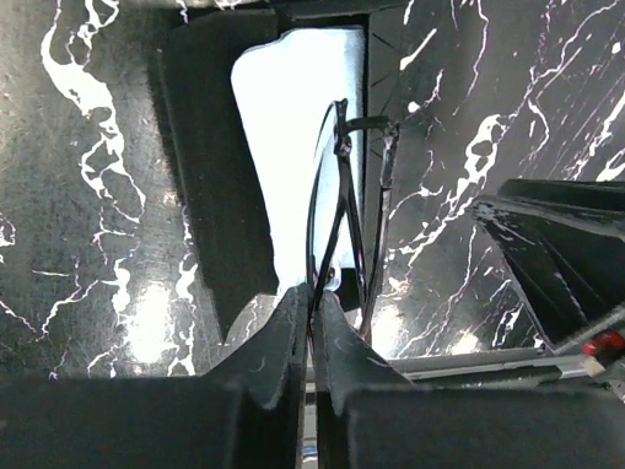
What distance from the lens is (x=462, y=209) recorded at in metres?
0.31

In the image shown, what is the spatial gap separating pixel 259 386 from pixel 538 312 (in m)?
0.18

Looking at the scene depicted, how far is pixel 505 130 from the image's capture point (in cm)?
28.5

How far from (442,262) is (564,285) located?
124 millimetres

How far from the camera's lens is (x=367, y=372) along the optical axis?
0.268 ft

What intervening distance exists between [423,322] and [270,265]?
14.9 centimetres

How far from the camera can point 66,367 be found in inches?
10.55

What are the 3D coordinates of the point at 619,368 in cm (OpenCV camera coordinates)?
(12.5, 5.5, 19.3)

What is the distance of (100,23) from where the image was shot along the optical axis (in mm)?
180

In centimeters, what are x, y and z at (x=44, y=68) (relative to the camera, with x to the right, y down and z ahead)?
(-10.2, -6.3, 18.2)

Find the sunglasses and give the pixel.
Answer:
(346, 188)

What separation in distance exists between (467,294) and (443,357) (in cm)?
7.3

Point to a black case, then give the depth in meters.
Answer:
[205,179], 0.232 meters

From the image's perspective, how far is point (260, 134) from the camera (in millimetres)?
219

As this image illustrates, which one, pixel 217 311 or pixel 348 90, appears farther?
pixel 217 311

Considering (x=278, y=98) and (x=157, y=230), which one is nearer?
(x=278, y=98)

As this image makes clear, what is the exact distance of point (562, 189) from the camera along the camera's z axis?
22.9 cm

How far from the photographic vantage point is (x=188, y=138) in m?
0.22

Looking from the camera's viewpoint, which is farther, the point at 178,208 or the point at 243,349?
the point at 178,208
